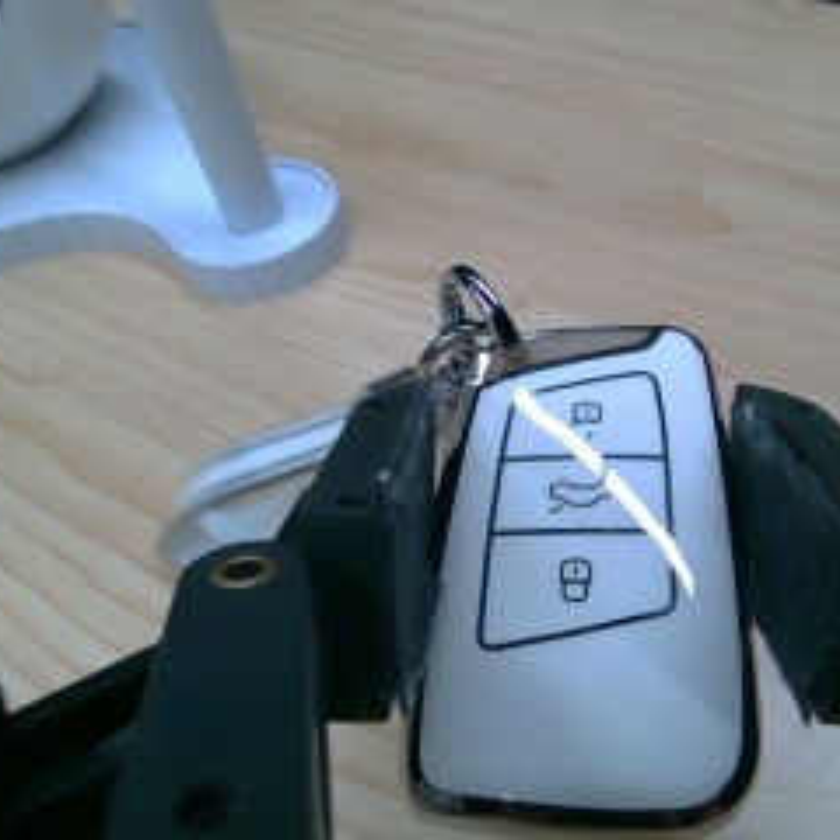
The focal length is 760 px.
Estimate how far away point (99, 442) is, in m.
0.216
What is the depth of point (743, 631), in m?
0.087
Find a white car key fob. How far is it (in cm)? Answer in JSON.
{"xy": [586, 719], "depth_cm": 8.2}
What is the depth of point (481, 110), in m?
0.310
